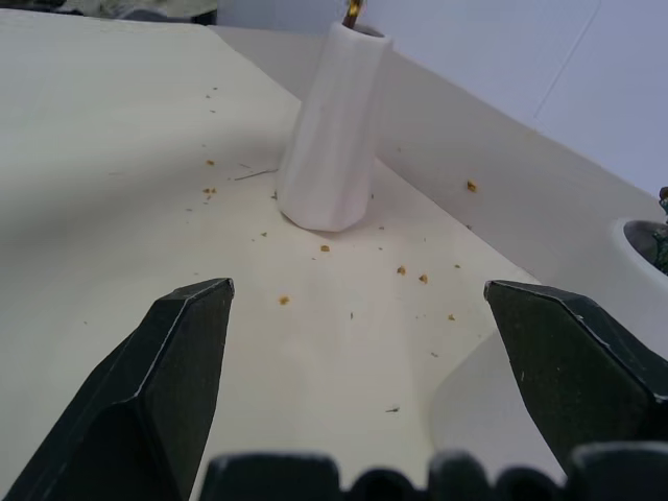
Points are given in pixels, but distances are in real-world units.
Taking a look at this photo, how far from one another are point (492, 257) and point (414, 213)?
8.3 centimetres

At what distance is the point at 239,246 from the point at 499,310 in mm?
228

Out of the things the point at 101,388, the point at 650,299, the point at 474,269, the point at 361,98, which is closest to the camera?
the point at 101,388

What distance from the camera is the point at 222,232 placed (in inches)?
12.07

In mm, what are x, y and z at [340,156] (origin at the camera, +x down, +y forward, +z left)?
(-66, 294, -8)

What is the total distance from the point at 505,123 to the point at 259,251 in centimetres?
60.8

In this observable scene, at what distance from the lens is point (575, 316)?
0.07 m

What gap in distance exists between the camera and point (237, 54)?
616 mm

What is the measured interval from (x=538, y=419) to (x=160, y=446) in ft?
0.23

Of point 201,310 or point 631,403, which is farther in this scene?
point 201,310

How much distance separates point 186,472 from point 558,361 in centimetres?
6.9

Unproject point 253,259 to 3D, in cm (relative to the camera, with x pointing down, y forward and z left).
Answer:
(0.8, 29.4, 5.4)

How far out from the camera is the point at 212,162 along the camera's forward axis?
372 mm

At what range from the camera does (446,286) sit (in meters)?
0.33

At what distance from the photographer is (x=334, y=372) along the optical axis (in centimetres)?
24.2

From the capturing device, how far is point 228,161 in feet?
1.25

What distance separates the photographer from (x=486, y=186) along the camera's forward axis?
0.50m

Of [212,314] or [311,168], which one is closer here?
[212,314]

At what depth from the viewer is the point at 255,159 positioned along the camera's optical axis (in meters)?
0.40

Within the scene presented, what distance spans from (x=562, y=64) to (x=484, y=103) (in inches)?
5.64

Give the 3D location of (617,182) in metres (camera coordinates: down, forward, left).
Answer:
(-0.103, 0.630, -0.444)

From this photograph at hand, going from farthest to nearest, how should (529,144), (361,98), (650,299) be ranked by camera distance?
(529,144), (361,98), (650,299)
